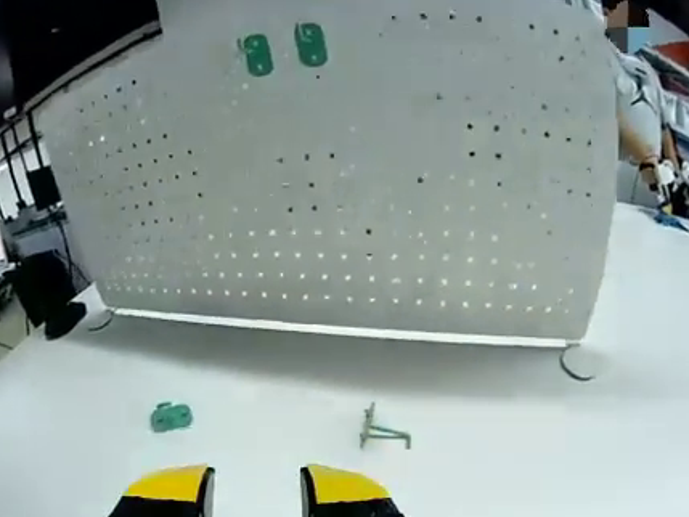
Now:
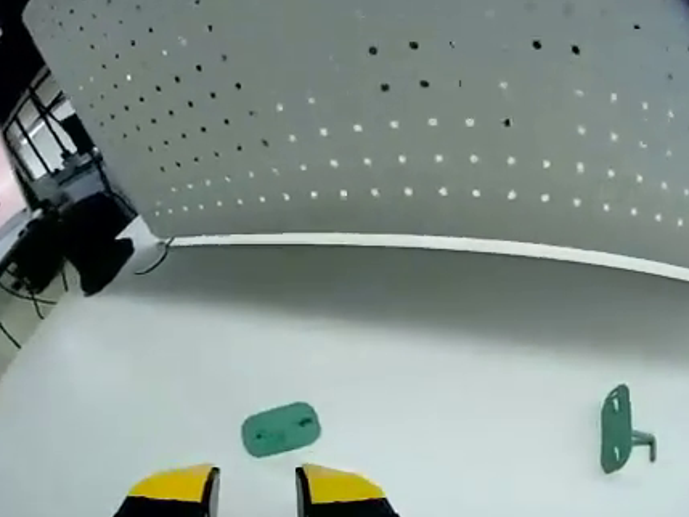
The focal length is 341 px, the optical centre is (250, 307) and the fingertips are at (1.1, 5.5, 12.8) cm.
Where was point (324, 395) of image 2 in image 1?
[199, 404]
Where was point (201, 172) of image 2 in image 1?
[147, 258]
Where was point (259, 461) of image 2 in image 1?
[158, 435]
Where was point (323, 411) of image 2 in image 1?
[196, 411]
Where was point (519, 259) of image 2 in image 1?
[372, 339]
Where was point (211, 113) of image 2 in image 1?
[165, 211]
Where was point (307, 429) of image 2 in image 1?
[185, 419]
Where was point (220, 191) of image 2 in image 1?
[158, 274]
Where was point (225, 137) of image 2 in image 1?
[171, 229]
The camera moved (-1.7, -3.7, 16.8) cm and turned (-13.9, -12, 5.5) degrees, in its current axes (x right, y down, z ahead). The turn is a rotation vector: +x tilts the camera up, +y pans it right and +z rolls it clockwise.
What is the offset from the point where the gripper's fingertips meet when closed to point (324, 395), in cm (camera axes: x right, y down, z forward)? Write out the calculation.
Same point in image 1: (199, 404)
Lens distortion: small
Without the rotation = (199, 404) rotated by (13.9, 12, -5.5) degrees = (277, 319)
Shift in y = 319 − 395 = -76 px
Pixels from centre = 319 − 307 = 12 px
Depth = (focal length × move down − pixels from centre × move ahead) / shift = (341 × (-3.7) − 12 × 16.8) / (-76) = (-1261.7 − 201.6) / (-76) = -1463.3 / (-76) = 19.3 cm
Right of the camera ≈ 4.3 cm
Down from the camera ≈ 5.1 cm
From the fingertips = (right, down, depth) − fingertips = (4.3, 5.1, 19.3) − (1.1, 5.5, 12.8) = (3.2, -0.4, 6.5) cm
Between the fingers? no
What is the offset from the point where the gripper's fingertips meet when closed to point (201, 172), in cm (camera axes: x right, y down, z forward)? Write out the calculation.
Same point in image 1: (147, 258)
Lens distortion: too large to triangulate
Depth by eye ≈ 30.2 cm
Right of the camera ≈ -4.7 cm
Down from the camera ≈ -12.8 cm
From the fingertips = (right, down, depth) − fingertips = (-4.7, -12.8, 30.2) − (1.1, 5.5, 12.8) = (-5.8, -18.3, 17.4) cm
Between the fingers? no
